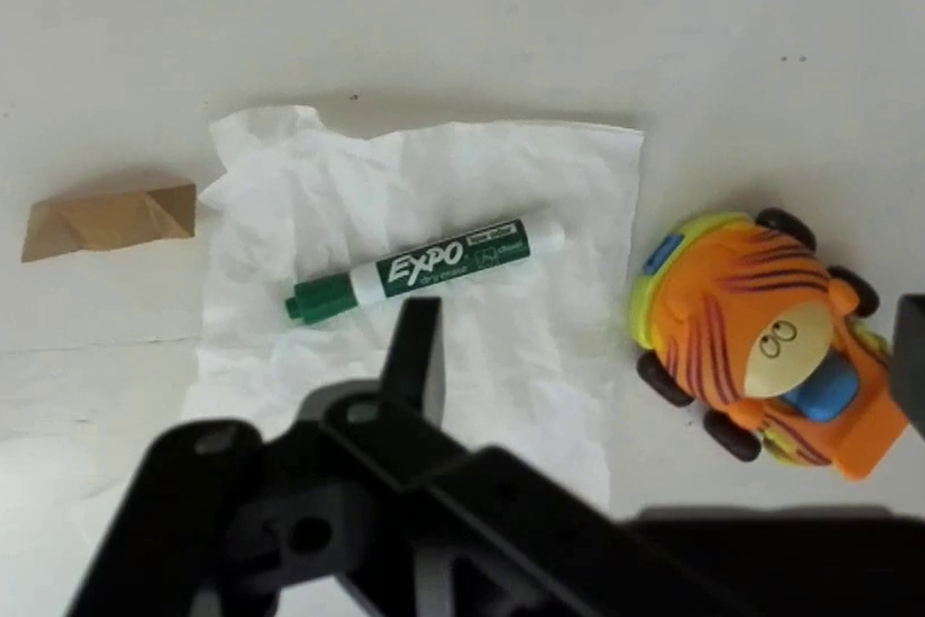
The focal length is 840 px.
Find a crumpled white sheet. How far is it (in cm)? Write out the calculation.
Position in the image: (567, 175)
Opposite edges: (205, 281), (622, 318)
Size in pixels = √((622 − 205)² + (318 − 281)²) = 419 px
Actual size ≈ 18.1 cm
Depth = focal length × actual size / size in pixels = 840 × 18.1 / 419 = 36.3 cm
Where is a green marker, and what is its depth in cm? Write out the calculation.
Position in the image: (427, 270)
Opposite edges: (287, 309), (561, 226)
Size in pixels = √((561 − 287)² + (309 − 226)²) = 286 px
Actual size ≈ 11.8 cm
Depth = focal length × actual size / size in pixels = 840 × 11.8 / 286 = 34.7 cm
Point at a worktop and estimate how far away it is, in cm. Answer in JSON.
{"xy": [465, 4], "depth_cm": 35.7}
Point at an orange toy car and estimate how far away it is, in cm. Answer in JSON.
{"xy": [740, 313], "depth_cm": 33.1}
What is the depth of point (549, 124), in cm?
36.3
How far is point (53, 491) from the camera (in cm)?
35.2
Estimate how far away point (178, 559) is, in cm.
8.7
